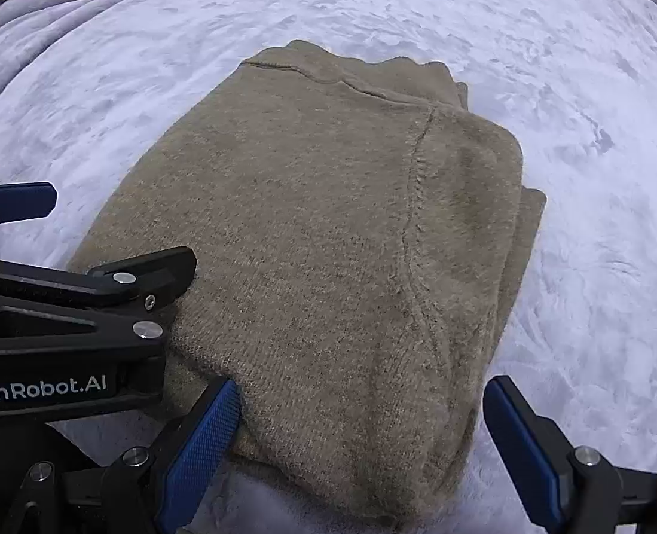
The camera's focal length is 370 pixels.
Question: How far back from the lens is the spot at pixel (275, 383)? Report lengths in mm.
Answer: 126 millimeters

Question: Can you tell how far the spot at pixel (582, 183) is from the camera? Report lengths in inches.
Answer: 8.9 inches

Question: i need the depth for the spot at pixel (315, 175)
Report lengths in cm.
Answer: 18.5 centimeters

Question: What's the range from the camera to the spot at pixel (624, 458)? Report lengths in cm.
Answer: 12.7 centimeters

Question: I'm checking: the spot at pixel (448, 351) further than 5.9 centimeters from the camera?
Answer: yes

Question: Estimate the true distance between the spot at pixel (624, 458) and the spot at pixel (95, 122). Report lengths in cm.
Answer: 45.6 centimeters

